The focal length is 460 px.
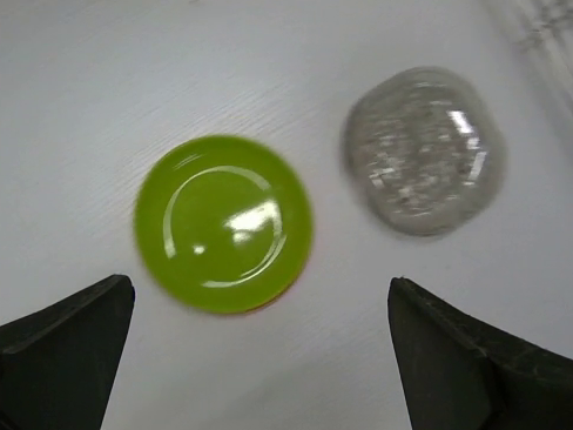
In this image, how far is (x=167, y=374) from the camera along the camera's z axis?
393 mm

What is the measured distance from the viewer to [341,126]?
0.433m

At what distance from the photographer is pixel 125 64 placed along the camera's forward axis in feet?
1.351

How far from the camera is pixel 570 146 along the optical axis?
460mm

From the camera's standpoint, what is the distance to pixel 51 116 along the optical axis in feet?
1.310

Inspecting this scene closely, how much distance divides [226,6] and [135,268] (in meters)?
0.251

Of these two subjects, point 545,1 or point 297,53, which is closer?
point 297,53

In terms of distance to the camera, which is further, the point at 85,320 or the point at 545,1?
the point at 545,1

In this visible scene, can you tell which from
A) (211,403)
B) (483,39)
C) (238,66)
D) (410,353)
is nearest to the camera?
(410,353)

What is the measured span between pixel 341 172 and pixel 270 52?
0.128 meters

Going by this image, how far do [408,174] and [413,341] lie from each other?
32.5cm

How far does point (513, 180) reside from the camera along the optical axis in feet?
1.476

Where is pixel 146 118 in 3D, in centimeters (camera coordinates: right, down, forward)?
(-12.5, -8.6, 41.0)

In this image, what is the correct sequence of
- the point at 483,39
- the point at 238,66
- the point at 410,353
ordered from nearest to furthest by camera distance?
the point at 410,353, the point at 238,66, the point at 483,39

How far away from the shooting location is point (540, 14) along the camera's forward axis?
467 mm

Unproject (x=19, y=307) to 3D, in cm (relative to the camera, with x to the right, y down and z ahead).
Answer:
(-22.9, 7.9, 38.3)

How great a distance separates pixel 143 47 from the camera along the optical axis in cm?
41.5

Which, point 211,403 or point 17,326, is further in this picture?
point 211,403

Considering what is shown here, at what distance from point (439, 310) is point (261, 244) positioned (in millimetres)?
303

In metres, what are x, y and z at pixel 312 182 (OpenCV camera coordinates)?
(0.024, -0.029, 0.424)

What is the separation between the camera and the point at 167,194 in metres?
0.395

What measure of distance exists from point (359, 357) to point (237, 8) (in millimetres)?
338

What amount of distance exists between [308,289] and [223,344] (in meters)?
0.090
